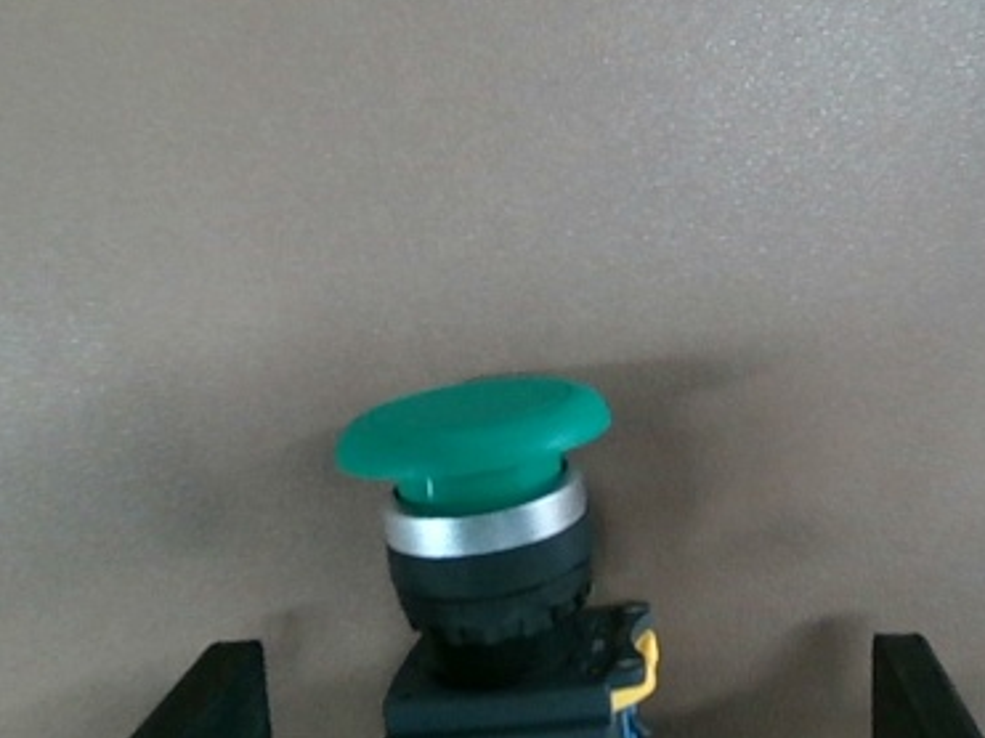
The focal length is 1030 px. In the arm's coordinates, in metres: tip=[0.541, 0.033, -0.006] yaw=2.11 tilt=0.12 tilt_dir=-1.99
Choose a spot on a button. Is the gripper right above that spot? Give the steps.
Button: at (479, 518)
Spot straight below the gripper: (570, 657)
Error right in the picture ≈ -0.009 m
Error up in the picture ≈ 0.028 m
Picture right, in the arm's axes = (cos(yaw), sin(yaw)) = (cos(2.11), sin(2.11)) = (-0.513, 0.858)
Picture up, in the arm's axes = (-sin(yaw), cos(yaw)) = (-0.858, -0.513)
Move = error right · picture right + error up · picture up = -0.009 · (-0.513, 0.858) + 0.028 · (-0.858, -0.513) = (-0.019, -0.022) m
Goal = tip + move = (0.541, 0.033) + (-0.019, -0.022) = (0.522, 0.011) m
Length of the move = √((-0.019)² + (-0.022)²) = 0.029 m
Lined up (within 0.02 m)? 0.029 ≥ 0.02, so no
